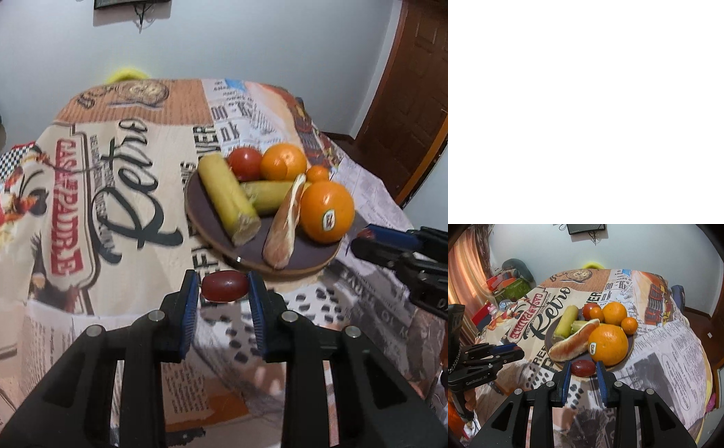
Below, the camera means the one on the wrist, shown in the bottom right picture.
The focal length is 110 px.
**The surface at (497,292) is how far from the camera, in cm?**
Roughly 106.1 cm.

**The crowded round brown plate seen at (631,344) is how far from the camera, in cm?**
Roughly 19.3 cm.

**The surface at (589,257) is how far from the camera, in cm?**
Roughly 97.6 cm.

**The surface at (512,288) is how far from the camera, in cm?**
Roughly 110.3 cm.

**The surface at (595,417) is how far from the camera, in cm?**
Roughly 13.0 cm.

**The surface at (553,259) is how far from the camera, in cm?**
Roughly 105.3 cm.

